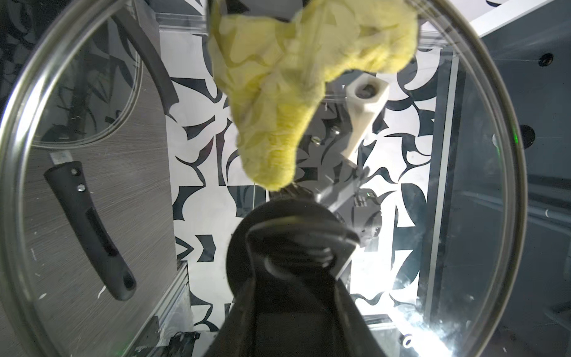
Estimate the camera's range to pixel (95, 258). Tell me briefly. Roughly 24.5 centimeters from the viewpoint.
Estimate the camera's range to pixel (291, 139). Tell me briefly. Roughly 9.1 centimeters from the viewpoint.
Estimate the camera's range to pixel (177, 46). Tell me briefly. Roughly 63.1 centimeters from the viewpoint.
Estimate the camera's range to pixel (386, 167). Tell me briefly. Roughly 75.2 centimeters from the viewpoint.
